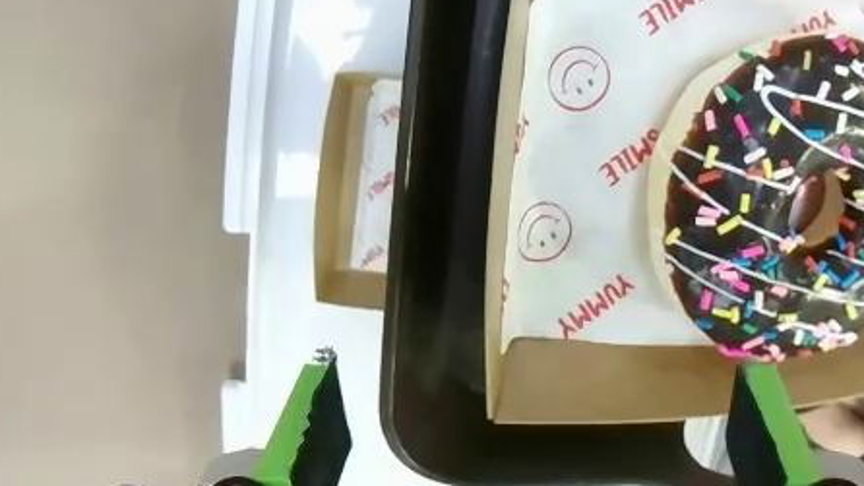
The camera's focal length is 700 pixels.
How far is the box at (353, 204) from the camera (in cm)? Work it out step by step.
Actual size: about 13.0 cm
Endpoints: (345, 304), (364, 75)
Size in the image = sqrt((364 - 345)^2 + (304 - 75)^2) = 230 px
Distance from the camera = focal length * actual size / size in the image = 700 * 13.0 / 230 = 39.6 cm
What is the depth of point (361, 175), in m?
0.39
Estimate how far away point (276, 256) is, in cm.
39.6
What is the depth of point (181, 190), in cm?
38.8
